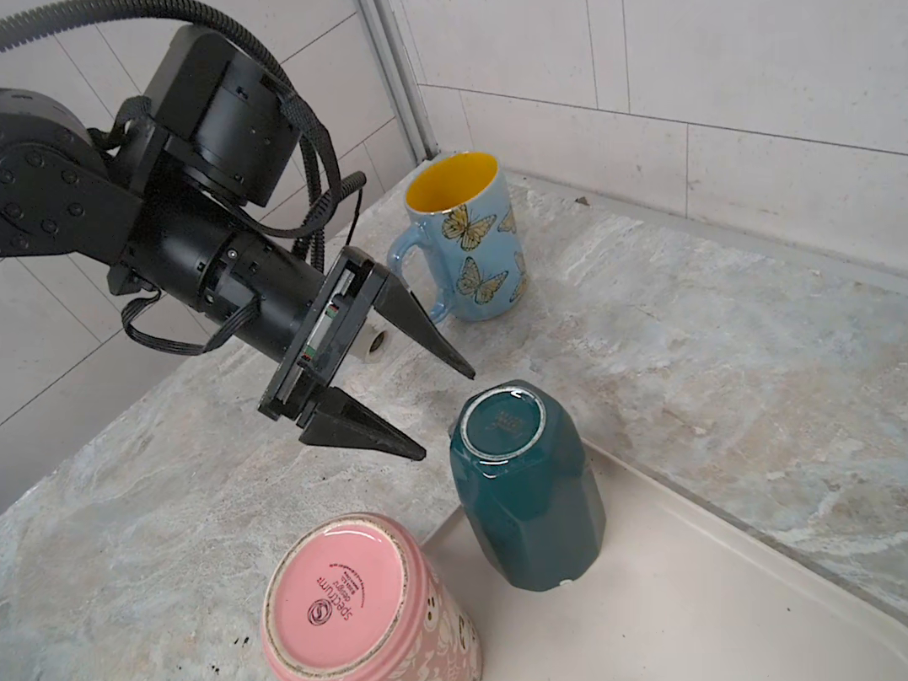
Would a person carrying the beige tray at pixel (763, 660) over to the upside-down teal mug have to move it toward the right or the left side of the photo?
Left.
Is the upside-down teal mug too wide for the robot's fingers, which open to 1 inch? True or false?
True.
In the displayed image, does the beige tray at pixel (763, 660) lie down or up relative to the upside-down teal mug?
Down.
